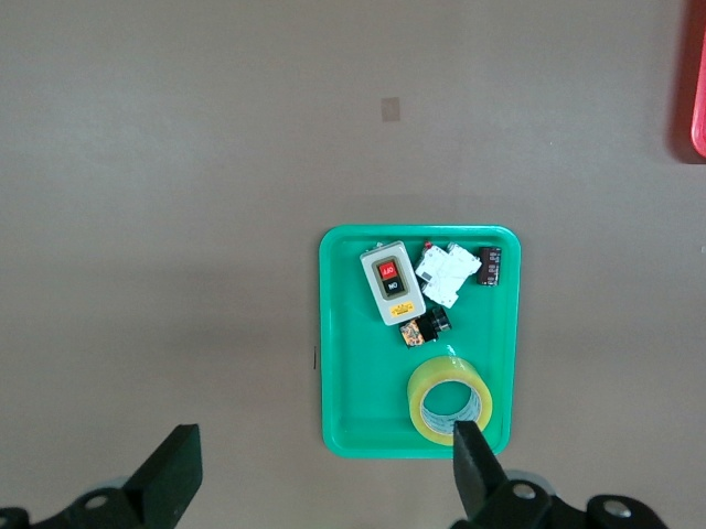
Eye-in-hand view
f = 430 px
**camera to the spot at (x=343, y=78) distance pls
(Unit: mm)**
547 mm

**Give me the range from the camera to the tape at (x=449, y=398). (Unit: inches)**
24.4 in

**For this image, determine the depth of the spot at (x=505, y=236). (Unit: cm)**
55.7 cm

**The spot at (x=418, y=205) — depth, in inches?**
22.6 in

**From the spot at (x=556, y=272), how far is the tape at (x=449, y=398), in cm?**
23.3 cm

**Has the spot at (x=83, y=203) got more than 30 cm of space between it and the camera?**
Yes

